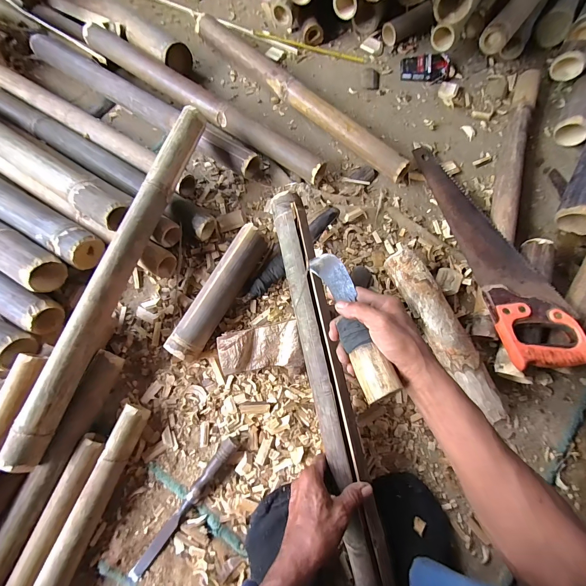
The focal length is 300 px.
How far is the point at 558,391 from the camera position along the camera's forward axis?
0.528 metres

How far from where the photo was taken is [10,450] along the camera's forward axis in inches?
16.54

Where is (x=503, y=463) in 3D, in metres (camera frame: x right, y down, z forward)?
(0.210, 0.170, 0.300)

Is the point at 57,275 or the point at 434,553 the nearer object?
the point at 434,553

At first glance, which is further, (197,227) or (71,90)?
(71,90)

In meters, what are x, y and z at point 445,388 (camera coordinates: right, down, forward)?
(0.167, 0.105, 0.329)

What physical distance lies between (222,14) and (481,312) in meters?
0.997

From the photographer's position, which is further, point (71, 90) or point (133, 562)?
point (71, 90)

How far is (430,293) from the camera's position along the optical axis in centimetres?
52.2

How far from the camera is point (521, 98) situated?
0.672m

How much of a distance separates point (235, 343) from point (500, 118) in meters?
0.789

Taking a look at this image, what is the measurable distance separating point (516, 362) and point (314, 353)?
32.2cm

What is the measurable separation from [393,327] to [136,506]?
49.5 cm

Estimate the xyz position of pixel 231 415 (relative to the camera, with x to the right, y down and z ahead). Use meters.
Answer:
(-0.106, 0.213, 0.520)

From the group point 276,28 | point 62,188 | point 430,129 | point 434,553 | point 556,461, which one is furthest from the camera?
point 276,28

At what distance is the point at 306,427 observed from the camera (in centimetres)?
51.7

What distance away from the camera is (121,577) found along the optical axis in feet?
1.490

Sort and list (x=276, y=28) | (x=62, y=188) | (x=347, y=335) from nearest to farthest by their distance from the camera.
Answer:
1. (x=347, y=335)
2. (x=62, y=188)
3. (x=276, y=28)

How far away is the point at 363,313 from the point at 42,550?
1.881ft

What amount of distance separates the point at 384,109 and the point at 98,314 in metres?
0.749

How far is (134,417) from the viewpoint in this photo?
48.3 cm

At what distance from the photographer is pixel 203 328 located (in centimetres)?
51.7

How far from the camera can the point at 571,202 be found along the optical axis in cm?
55.9
